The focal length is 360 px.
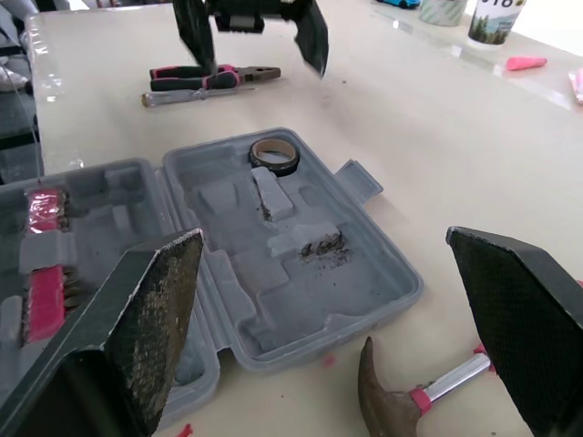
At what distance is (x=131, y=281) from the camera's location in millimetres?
65

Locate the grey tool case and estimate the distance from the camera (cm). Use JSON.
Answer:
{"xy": [301, 306], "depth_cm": 21.4}

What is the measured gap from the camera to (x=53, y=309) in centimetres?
19.1

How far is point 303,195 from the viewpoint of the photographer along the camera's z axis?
0.930 feet

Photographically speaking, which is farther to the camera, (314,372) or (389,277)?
(389,277)

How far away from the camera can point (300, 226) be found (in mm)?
252

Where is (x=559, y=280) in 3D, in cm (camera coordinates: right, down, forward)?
(4.9, 1.1, 6.6)

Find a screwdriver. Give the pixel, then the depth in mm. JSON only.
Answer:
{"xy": [182, 94], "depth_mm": 393}

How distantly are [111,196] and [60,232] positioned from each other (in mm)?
50

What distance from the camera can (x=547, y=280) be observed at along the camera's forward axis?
0.066m

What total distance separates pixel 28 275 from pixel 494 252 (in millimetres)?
236

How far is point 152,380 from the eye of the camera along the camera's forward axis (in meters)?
0.067

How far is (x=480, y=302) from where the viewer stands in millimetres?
87

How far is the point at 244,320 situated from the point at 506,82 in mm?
527

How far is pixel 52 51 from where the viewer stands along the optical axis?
1.615ft

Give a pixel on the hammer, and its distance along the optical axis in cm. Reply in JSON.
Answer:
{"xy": [387, 401], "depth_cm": 17.5}

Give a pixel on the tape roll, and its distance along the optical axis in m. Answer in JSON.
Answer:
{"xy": [274, 156], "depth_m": 0.310}

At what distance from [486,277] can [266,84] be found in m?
0.418

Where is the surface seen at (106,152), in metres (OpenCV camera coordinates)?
(-0.174, -0.062, 0.329)

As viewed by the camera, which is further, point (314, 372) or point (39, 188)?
point (39, 188)

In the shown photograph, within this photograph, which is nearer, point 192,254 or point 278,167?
point 192,254
